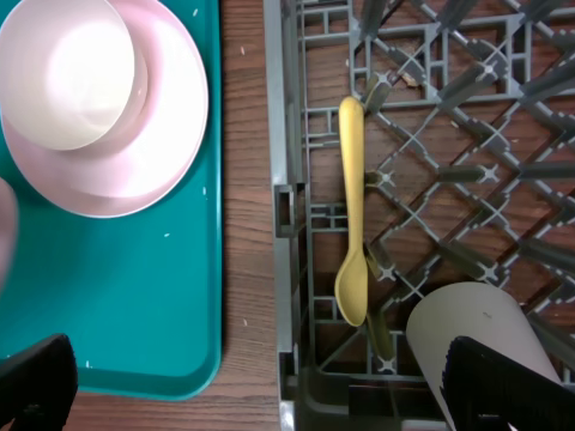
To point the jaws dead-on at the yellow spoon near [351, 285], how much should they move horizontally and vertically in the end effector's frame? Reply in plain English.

Move 61 mm right and 80 mm down.

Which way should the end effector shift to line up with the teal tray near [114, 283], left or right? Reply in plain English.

Left, judging by the image.

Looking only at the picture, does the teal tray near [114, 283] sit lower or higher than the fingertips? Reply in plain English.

In the picture, the teal tray near [114, 283] appears higher than the fingertips.

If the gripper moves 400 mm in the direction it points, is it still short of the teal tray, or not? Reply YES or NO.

NO

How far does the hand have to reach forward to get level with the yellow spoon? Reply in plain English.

Around 145 mm to go.

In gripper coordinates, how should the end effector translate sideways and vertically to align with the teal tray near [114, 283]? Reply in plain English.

It's 131 mm left and 130 mm down.

